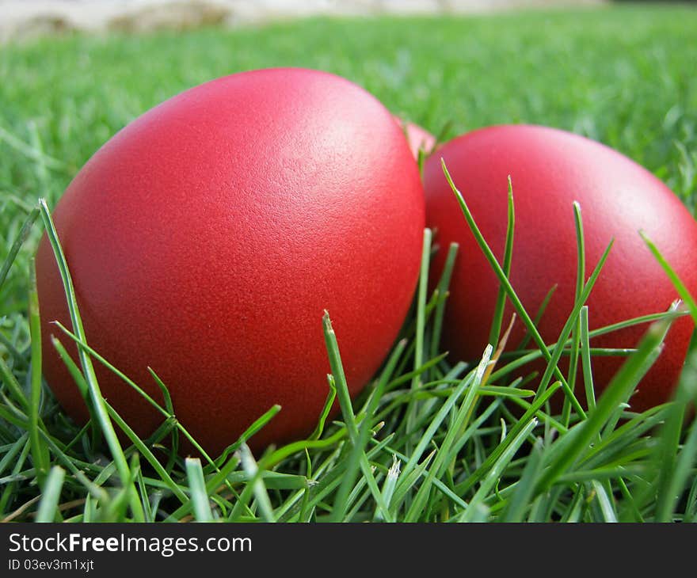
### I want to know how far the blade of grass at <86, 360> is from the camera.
11.9 centimetres

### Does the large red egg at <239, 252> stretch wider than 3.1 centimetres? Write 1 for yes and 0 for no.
1

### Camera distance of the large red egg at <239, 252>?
12.3 centimetres

